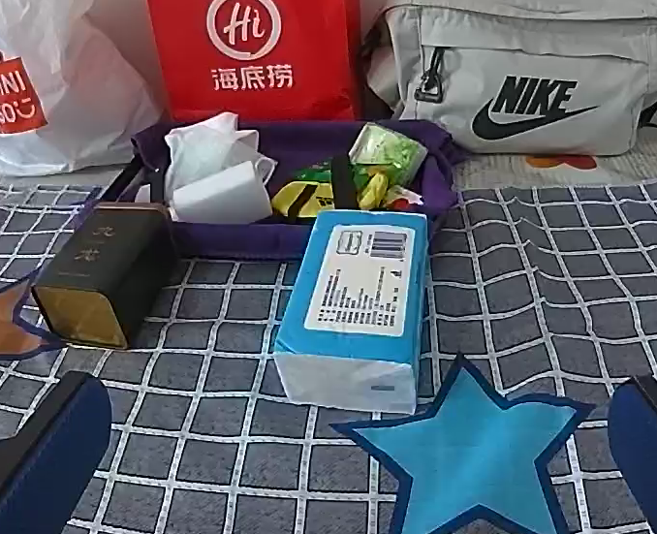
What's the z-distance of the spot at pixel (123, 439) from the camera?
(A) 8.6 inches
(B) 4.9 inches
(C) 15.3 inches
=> C
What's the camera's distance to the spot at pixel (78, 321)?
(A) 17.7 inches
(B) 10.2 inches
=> A
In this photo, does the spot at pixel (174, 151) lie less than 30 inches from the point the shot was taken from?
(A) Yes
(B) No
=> A
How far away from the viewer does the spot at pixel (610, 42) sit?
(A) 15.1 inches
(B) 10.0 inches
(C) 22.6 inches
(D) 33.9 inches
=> C
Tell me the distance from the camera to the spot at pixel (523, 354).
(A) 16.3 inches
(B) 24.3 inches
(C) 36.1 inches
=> A
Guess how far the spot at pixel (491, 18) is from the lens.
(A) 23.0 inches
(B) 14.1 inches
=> A
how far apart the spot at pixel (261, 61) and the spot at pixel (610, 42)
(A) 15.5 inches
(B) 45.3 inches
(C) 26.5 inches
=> A
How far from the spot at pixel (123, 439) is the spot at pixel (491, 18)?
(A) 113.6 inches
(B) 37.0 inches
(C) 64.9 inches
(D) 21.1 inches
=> D
